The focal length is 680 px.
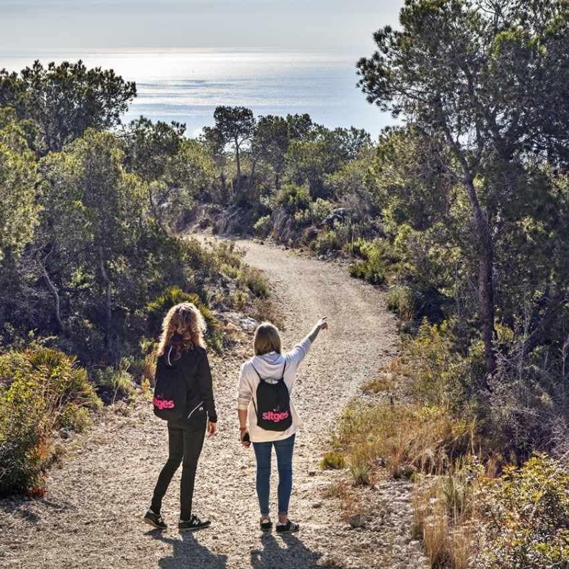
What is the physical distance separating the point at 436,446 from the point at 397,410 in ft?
7.53

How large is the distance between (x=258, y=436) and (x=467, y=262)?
25.5 feet

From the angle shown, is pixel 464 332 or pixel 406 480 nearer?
pixel 406 480

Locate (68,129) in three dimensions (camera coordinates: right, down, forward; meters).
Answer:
(-8.22, -5.90, 25.73)

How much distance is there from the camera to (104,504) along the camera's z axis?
24.0 feet

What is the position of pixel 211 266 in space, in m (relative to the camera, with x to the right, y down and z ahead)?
(-2.62, -0.66, 24.36)

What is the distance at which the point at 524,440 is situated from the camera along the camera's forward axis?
31.9ft

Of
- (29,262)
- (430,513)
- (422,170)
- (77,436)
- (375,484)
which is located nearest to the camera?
(430,513)

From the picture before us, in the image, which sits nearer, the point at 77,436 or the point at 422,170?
the point at 77,436

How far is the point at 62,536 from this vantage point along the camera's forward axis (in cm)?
619

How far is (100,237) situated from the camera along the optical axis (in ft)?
60.0

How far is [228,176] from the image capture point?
50.9 m

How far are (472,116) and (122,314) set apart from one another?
11.4 meters

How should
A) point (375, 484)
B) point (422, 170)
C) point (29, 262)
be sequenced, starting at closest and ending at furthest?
point (375, 484) → point (422, 170) → point (29, 262)

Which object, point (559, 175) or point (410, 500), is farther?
point (559, 175)

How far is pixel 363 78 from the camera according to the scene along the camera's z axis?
12156 millimetres

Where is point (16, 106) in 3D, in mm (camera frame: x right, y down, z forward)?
(-9979, -6640, 25172)

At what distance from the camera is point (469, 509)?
254 inches

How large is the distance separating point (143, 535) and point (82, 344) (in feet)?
37.3

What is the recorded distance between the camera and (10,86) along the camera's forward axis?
2544cm

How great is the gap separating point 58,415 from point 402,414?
5.37 metres

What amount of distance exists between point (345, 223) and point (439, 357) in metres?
20.4

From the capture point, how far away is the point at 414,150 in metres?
12.8
